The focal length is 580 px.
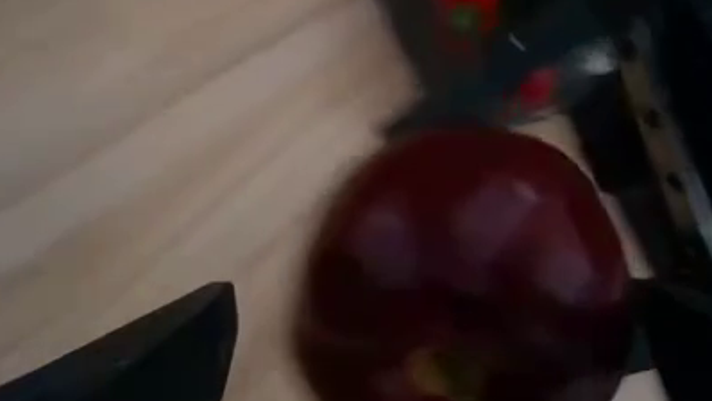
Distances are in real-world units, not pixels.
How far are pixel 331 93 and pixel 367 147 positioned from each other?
0.143ft

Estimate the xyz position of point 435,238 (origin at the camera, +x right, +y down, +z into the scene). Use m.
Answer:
(0.015, 0.007, 0.110)

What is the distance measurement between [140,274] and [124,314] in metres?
0.02

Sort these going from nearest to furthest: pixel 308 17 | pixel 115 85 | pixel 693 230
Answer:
pixel 693 230 < pixel 115 85 < pixel 308 17

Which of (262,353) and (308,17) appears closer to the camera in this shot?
(262,353)

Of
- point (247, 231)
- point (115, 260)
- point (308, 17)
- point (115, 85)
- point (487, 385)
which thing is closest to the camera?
point (487, 385)

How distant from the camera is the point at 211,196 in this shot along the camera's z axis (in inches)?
12.42

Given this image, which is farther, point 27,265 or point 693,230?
point 27,265

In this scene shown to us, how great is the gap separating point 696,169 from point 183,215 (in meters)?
0.23

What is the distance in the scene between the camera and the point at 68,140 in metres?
0.28

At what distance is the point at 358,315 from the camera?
0.384 feet

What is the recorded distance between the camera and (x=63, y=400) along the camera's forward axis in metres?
0.07

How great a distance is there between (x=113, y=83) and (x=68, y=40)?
27mm

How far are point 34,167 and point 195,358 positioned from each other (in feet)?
0.69

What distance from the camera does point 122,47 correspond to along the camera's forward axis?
0.30 meters

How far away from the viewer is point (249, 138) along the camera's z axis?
1.118ft

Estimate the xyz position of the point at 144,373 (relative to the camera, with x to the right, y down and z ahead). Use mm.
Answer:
(-27, 22, 76)

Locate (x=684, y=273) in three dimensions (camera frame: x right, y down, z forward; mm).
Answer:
(101, 22, 171)

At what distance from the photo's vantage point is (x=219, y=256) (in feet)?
1.01

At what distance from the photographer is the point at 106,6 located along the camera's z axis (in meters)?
0.30

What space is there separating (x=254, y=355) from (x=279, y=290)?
0.126ft

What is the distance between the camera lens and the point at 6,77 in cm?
26.5

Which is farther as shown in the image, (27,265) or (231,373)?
(231,373)
